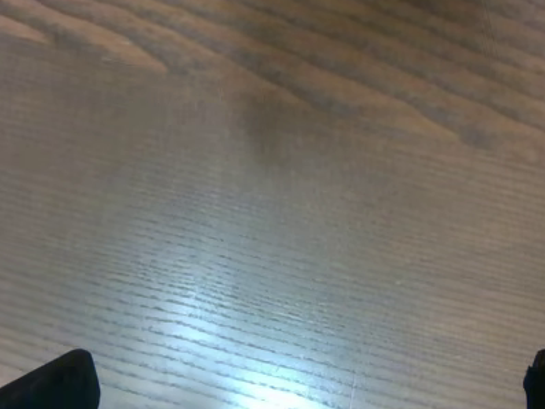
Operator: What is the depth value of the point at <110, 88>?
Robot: ~24.5 centimetres
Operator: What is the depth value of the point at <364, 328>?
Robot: ~25.1 centimetres
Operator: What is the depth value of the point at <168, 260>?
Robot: ~25.2 centimetres
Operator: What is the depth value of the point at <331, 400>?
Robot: ~25.6 centimetres
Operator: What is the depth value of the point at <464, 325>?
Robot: ~24.8 centimetres
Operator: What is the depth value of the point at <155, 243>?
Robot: ~25.1 centimetres
